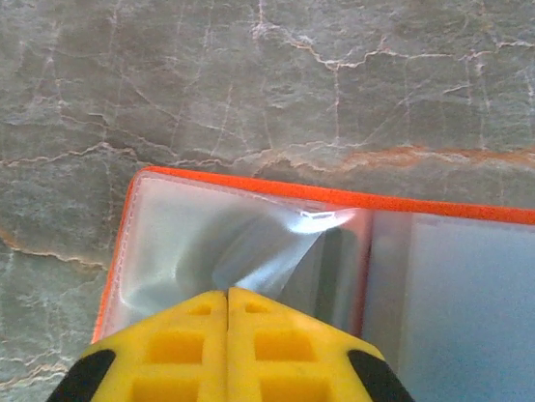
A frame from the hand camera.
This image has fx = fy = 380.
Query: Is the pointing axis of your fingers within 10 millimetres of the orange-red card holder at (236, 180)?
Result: No.
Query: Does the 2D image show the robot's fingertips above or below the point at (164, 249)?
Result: The robot's fingertips appear below the point at (164, 249) in the 2D image.
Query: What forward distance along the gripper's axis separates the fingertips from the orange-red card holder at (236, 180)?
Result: About 28 millimetres.
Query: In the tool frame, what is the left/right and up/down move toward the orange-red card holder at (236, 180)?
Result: 1 millimetre to the right; 21 millimetres up.
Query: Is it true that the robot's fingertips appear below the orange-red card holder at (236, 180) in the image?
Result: Yes.
